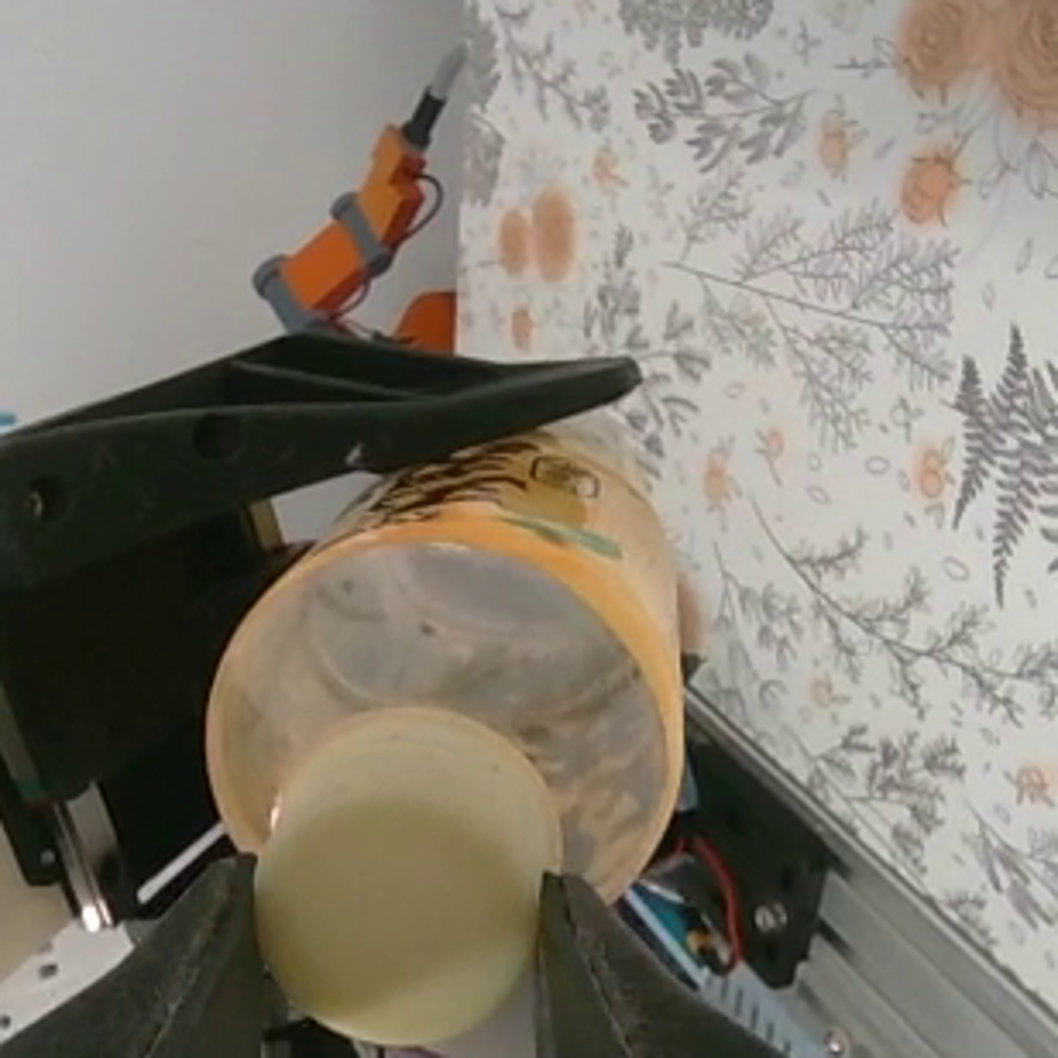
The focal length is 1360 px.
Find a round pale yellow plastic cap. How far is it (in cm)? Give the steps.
Position in the image: (407, 850)
Endpoints: (358, 1038), (449, 714)
Size in pixels = √((449 - 358)² + (1038 - 714)²) = 337 px
True size ≈ 3.6 cm
Depth = focal length × true size / size in pixels = 1360 × 3.6 / 337 = 14.5 cm
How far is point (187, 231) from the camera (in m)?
0.70
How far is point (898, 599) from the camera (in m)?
0.43
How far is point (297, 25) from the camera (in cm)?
67.3
